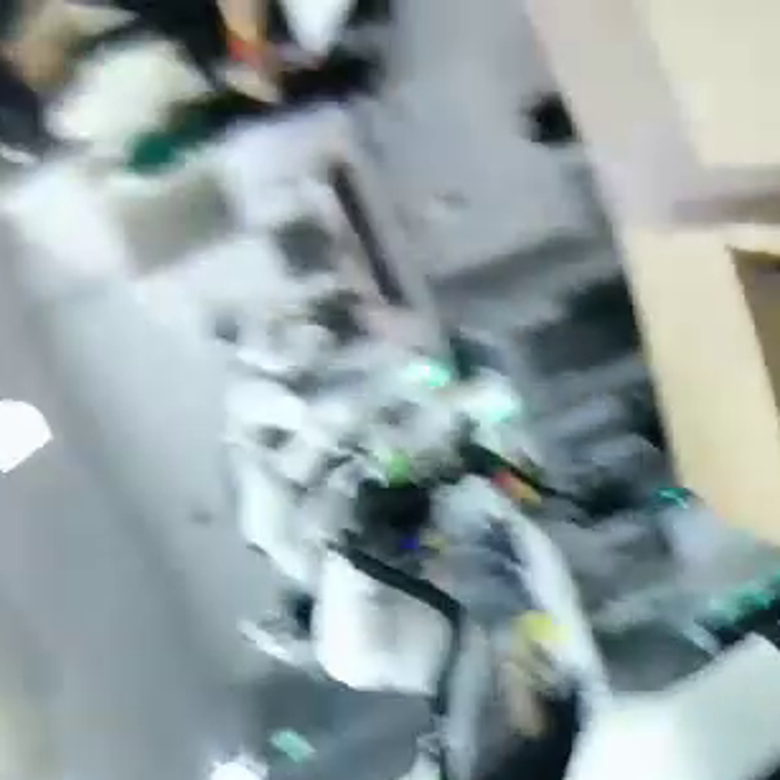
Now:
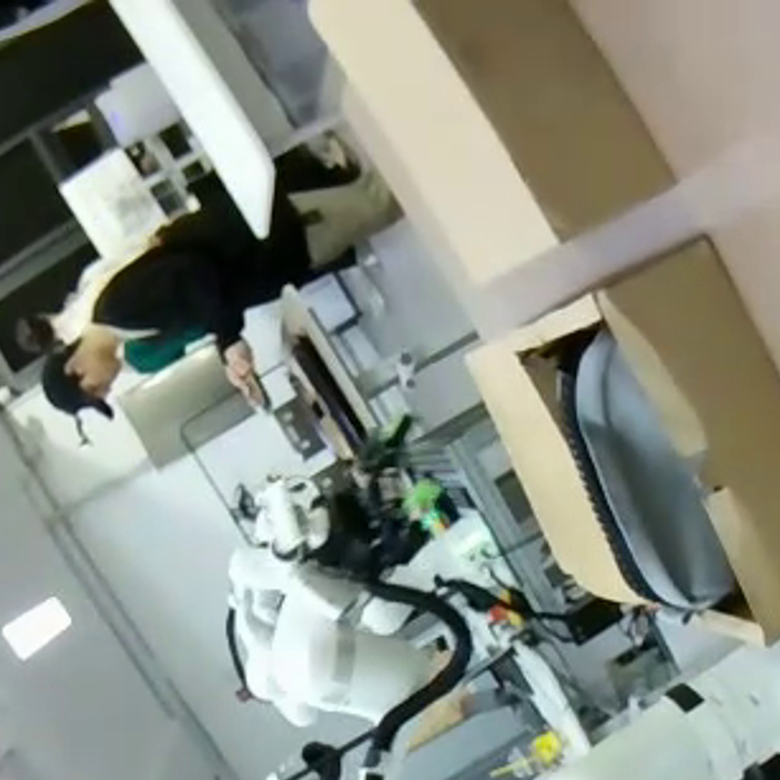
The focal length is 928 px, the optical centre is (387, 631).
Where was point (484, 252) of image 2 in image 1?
[740, 137]
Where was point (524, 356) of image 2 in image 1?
[745, 258]
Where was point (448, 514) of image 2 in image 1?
[462, 368]
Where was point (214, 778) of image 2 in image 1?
[169, 605]
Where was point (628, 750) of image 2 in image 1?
[724, 694]
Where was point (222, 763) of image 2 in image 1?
[181, 590]
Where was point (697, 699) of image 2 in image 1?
out of view
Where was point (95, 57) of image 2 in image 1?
out of view
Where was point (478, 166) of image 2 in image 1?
out of view
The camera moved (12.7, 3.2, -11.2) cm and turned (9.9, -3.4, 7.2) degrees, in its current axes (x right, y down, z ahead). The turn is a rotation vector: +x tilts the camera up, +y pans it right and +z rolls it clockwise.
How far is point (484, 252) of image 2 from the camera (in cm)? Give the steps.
Same point in image 1: (740, 137)
Lens distortion: too large to triangulate
Depth ≈ 58.2 cm
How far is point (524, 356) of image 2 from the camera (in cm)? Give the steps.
Same point in image 1: (745, 258)
Lens distortion: too large to triangulate
Depth ≈ 66.0 cm
